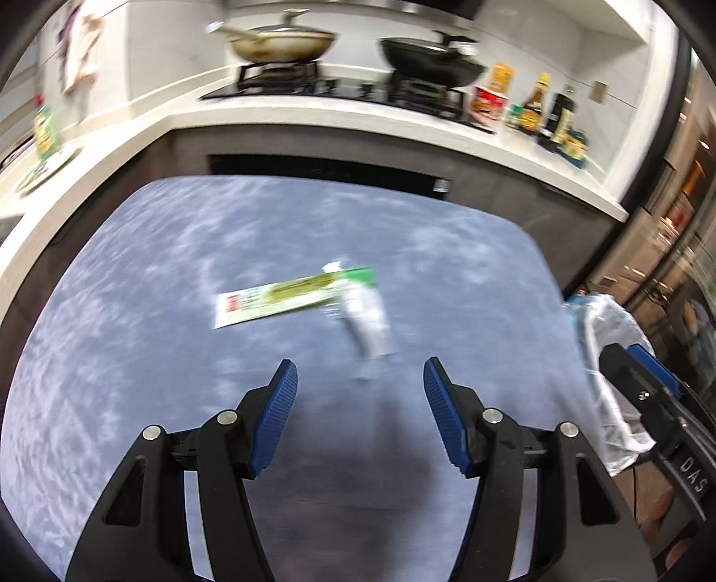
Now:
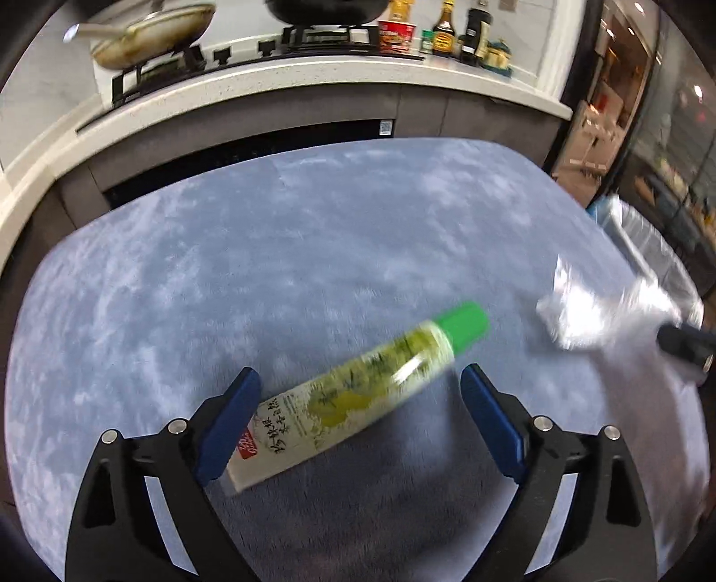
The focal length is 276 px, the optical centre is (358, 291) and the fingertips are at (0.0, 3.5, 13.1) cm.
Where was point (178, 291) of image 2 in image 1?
[239, 239]
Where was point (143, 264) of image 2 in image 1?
[224, 217]
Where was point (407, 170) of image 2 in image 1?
[409, 221]
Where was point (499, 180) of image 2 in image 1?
[481, 248]
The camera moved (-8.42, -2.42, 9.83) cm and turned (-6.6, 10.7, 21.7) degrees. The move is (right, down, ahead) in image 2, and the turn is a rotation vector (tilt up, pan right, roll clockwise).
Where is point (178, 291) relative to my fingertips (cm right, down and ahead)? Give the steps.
Same point in image 1: (239, 239)
Lens distortion: too large to triangulate
Depth ≈ 14.6 cm
Right of the camera ≈ -11.3 cm
Down from the camera ≈ 0.0 cm
Offset = (right, down, depth) − fingertips = (-11.3, 0.0, 14.6) − (0.0, 3.5, 13.1) = (-11.3, -3.5, 1.5) cm
Would the fingertips close on that exact spot? no
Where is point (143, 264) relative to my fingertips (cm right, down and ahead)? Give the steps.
Same point in image 1: (224, 217)
Lens distortion: too large to triangulate
Depth ≈ 15.8 cm
Right of the camera ≈ -16.0 cm
Down from the camera ≈ -2.0 cm
Offset = (right, down, depth) − fingertips = (-16.0, -2.0, 15.8) − (0.0, 3.5, 13.1) = (-16.0, -5.5, 2.7) cm
Would the fingertips close on that exact spot? no
